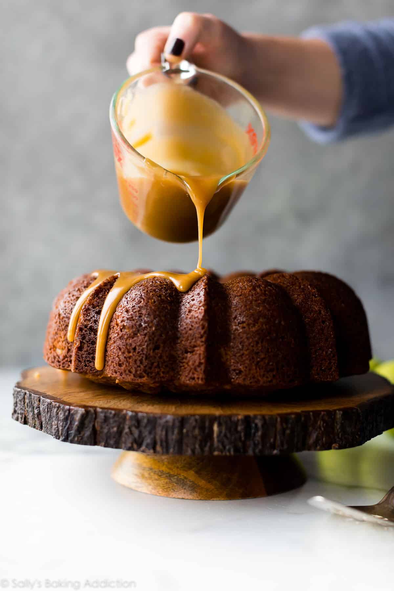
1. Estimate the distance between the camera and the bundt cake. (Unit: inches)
23.7 inches
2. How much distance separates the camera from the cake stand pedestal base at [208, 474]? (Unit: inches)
24.3 inches
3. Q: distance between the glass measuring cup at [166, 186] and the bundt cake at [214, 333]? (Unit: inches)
4.9 inches
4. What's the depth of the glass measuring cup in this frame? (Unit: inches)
25.7 inches
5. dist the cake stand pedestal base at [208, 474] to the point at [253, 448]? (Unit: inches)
2.4 inches
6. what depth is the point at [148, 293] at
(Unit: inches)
24.2 inches
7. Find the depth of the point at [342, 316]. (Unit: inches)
26.3 inches
